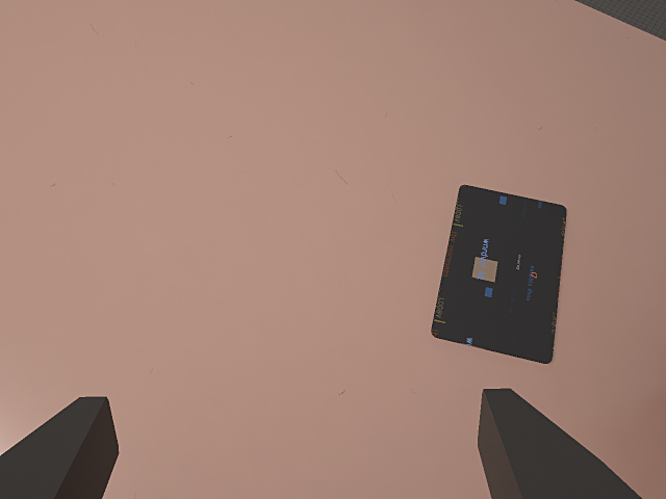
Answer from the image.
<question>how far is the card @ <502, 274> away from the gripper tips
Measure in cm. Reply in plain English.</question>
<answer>The Euclidean distance from the gripper fingertips to the card @ <502, 274> is 18.3 centimeters.</answer>
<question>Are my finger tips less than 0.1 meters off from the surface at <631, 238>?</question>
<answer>no</answer>
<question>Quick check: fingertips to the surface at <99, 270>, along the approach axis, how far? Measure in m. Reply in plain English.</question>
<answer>Only counting the approach direction, the surface at <99, 270> is forward of the fingertip plane by 0.156 meters.</answer>
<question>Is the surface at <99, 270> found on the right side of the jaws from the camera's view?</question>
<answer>no</answer>
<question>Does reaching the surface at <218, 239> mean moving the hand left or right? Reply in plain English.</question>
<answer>Relative to the gripper, the surface at <218, 239> is on the left.</answer>
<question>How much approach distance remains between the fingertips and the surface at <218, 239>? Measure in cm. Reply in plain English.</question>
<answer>Projected onto the approach axis, the distance from the fingertips to the surface at <218, 239> comes to 17.0 centimeters.</answer>
